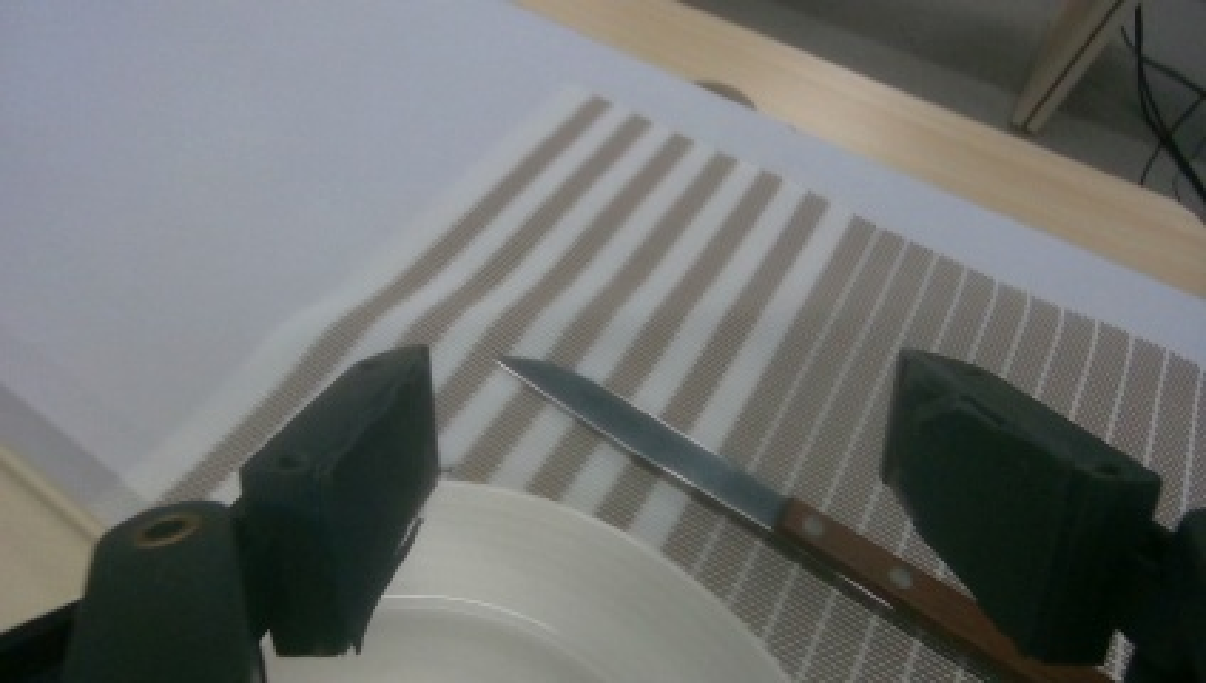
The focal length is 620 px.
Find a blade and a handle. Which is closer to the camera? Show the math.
Blade: pixel (635, 431), depth ≈ 21.1 cm
Handle: pixel (937, 604), depth ≈ 18.0 cm
Compare the depths: 18.0 < 21.1
Closer: handle
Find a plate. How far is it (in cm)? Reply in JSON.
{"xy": [530, 599], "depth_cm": 15.5}
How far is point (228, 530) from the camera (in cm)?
6.1
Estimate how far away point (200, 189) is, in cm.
26.0
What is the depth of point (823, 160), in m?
0.293
